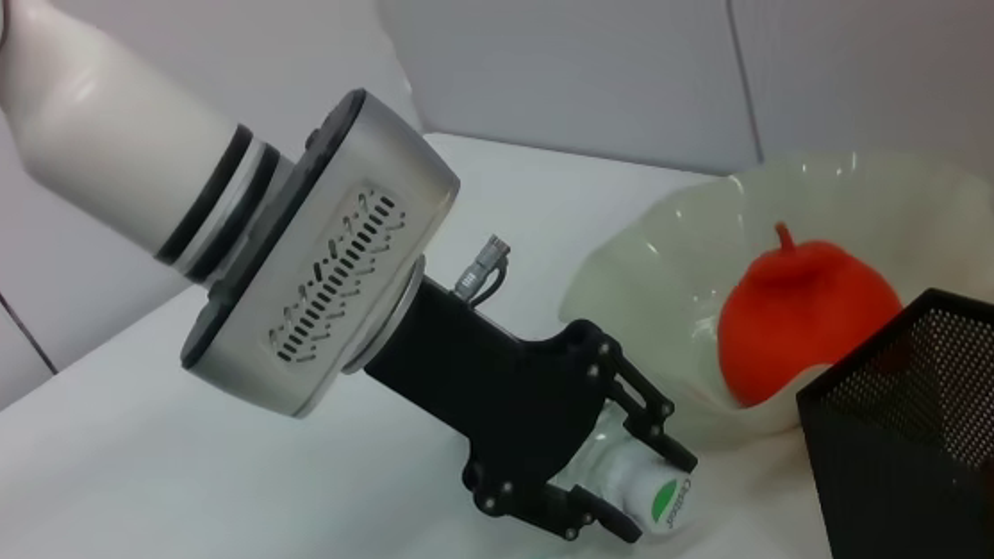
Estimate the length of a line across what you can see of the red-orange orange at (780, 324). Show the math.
Real size ≈ 8.3 cm
Endpoints: (724, 381), (850, 255)
Apparent size = sqrt((850 - 724)^2 + (381 - 255)^2) = 178 px
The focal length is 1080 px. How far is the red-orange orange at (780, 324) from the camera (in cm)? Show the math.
Distance from the camera = focal length * real size / apparent size = 1080 * 8.3 / 178 = 50.4 cm
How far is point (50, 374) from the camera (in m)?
0.93
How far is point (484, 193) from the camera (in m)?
0.88
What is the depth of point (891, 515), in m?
0.37
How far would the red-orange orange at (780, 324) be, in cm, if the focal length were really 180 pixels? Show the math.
Distance from the camera = focal length * real size / apparent size = 180 * 8.3 / 178 = 8.4 cm
